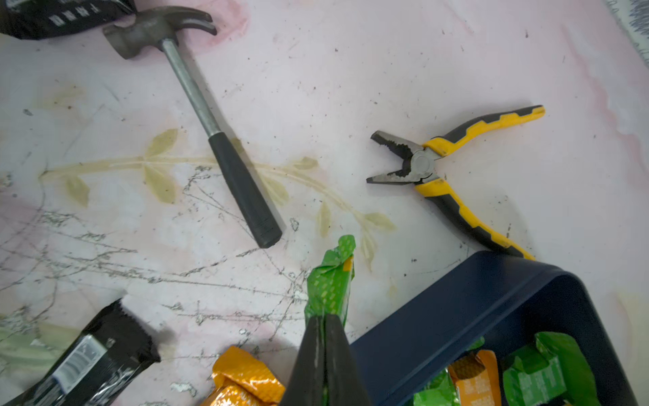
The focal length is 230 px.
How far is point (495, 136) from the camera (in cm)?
21.1
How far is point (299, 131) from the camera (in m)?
0.178
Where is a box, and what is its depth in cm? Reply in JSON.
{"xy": [457, 308], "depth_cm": 15.6}
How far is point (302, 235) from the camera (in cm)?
17.6
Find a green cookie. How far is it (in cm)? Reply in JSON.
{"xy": [330, 281], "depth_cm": 11.5}
